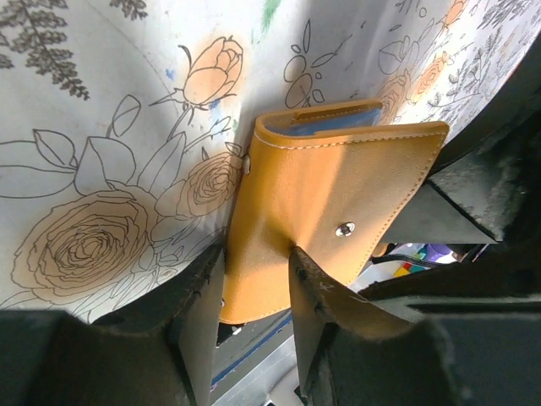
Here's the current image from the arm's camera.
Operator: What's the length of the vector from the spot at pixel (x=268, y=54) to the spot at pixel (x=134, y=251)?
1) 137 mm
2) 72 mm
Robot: 2
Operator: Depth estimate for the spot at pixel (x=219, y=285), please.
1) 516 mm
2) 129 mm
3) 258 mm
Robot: 2
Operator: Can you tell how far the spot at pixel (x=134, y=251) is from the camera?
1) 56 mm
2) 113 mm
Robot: 2
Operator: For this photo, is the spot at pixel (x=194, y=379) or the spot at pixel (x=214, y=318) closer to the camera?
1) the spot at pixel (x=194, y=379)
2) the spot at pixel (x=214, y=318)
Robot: 1
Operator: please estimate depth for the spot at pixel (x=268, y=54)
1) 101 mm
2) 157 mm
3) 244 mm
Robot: 1
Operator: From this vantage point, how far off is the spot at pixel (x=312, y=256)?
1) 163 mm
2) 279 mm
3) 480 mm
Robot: 1
